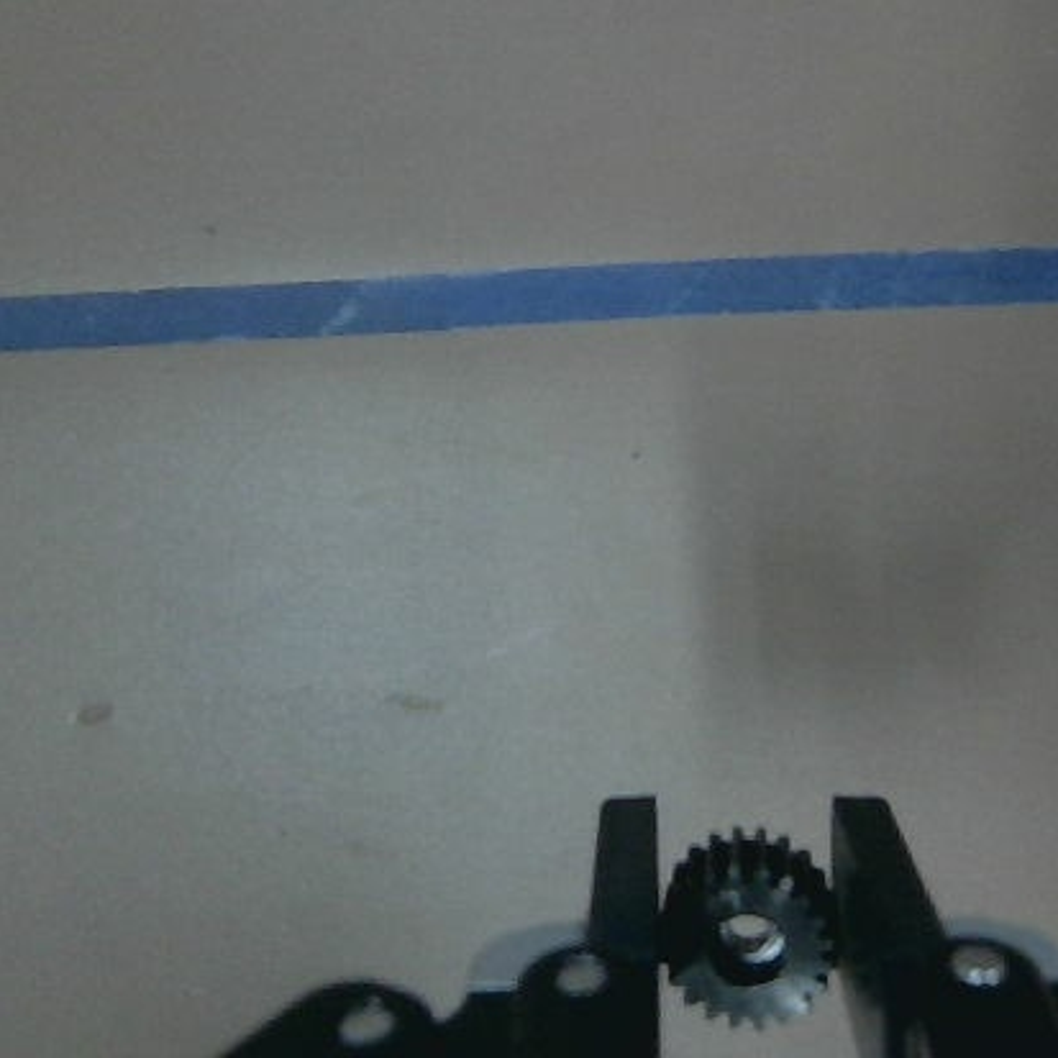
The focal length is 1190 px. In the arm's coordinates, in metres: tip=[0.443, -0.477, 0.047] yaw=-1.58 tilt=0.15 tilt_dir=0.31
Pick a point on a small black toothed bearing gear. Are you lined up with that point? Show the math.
Small black toothed bearing gear: pixel (749, 928)
Where the gripper would land: (743, 872)
Offset right in the picture ~ 0.000 m
Offset up in the picture ~ -0.002 m
Picture right, in the arm's axes = (cos(yaw), sin(yaw)) = (cos(-1.58), sin(-1.58)) = (-0.009, -1.000)
Picture up, in the arm's axes = (-sin(yaw), cos(yaw)) = (1.000, -0.009)
Move = offset right * picture right + offset up * picture up = 0.000 * (-0.009, -1.000) + (-0.002) * (1.000, -0.009) = (-0.002, 0.000) m
New position = tip + move = (0.443, -0.477) + (-0.002, 0.000) = (0.441, -0.477) m
Length of the move = sqrt((-0.002)**2 + 0.000**2) = 0.002 m
Lined up (within 0.02 m)? 0.002 < 0.02, so yes
